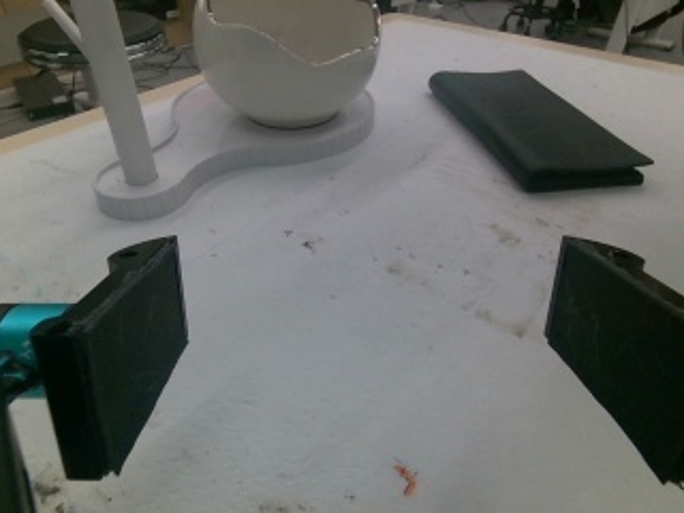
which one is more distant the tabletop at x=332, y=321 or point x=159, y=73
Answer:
point x=159, y=73
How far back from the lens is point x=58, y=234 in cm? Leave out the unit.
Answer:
26.5
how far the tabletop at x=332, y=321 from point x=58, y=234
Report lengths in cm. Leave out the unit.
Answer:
17.3
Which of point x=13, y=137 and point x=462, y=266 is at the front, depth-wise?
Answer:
point x=462, y=266
